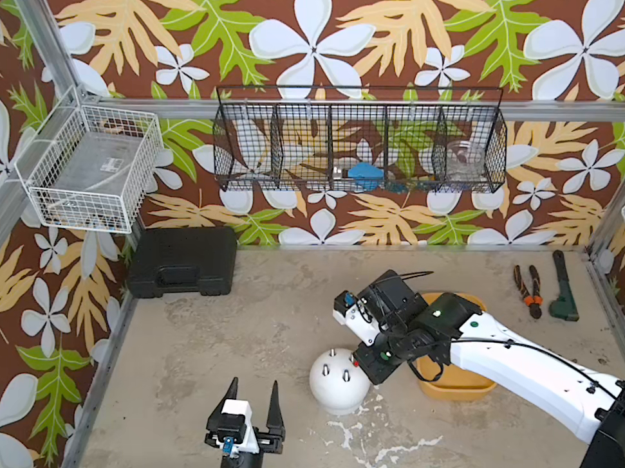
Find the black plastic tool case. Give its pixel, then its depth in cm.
(188, 260), 120.6 cm
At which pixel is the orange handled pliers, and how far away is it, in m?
(534, 301), 1.108 m
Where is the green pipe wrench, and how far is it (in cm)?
(564, 306), 110.2 cm
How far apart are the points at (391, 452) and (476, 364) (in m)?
0.405
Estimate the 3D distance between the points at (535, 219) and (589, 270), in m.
0.201
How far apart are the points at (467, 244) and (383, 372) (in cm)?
65.2
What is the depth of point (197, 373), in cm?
100.4
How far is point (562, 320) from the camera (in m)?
1.087
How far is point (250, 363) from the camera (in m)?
1.016
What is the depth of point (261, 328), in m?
1.077
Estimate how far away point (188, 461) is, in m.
0.885
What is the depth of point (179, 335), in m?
1.071
